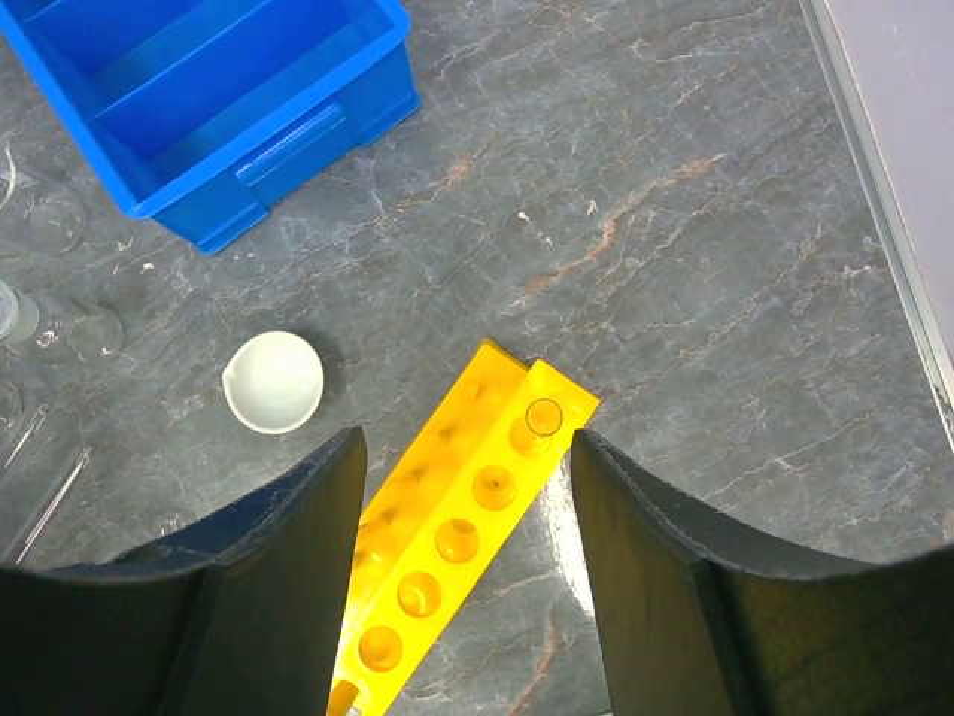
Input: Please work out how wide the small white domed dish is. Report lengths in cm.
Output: roughly 6.4 centimetres
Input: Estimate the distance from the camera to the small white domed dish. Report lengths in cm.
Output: roughly 38.1 centimetres
